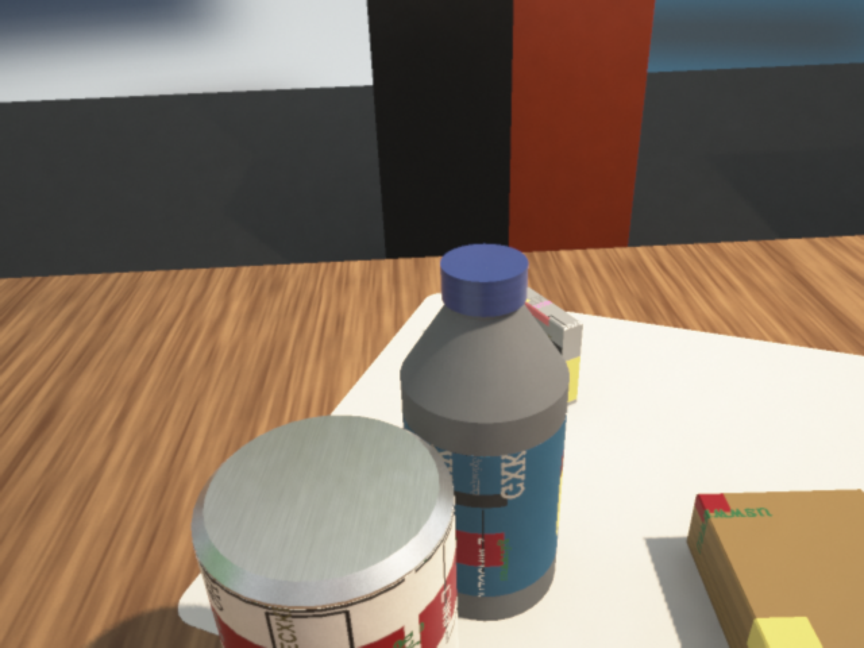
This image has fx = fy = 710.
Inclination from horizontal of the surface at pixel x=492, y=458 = 89°
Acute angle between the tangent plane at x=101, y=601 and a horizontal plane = 0°
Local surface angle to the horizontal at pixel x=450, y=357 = 57°
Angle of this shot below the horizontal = 30°
